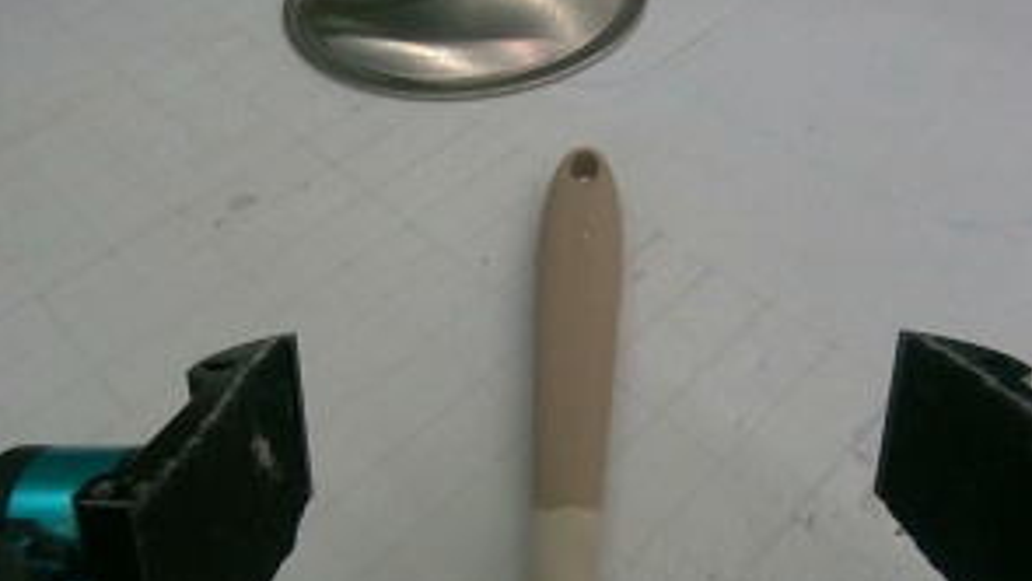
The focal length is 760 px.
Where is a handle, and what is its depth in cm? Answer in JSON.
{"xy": [578, 271], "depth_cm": 20.5}
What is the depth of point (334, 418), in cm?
19.3
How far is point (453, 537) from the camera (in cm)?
17.3
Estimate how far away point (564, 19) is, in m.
0.286
